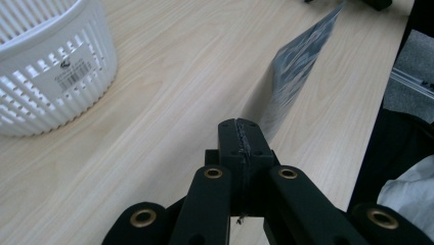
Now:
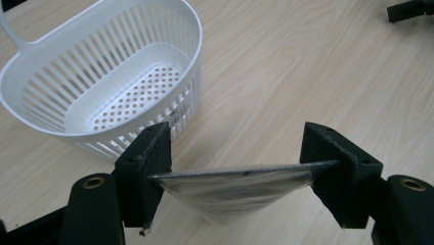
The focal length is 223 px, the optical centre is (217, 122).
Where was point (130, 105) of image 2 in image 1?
hidden
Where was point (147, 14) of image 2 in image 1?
out of view
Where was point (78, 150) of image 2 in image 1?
out of view
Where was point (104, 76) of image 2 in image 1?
[0, 45]
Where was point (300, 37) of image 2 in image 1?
[223, 14]
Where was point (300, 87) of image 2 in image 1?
[222, 57]
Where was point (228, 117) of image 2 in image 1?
[148, 87]
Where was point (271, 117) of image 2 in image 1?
[193, 85]
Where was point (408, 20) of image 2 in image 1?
[321, 1]
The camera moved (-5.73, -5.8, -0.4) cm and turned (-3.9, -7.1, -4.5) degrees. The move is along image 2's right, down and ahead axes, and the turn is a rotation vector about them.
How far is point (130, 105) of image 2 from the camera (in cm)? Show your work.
Same point in image 1: hidden, so can't triangulate
Estimated depth ~ 26.5 cm
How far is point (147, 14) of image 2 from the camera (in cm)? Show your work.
Same point in image 1: out of view, so can't triangulate
Estimated depth ~ 23.0 cm
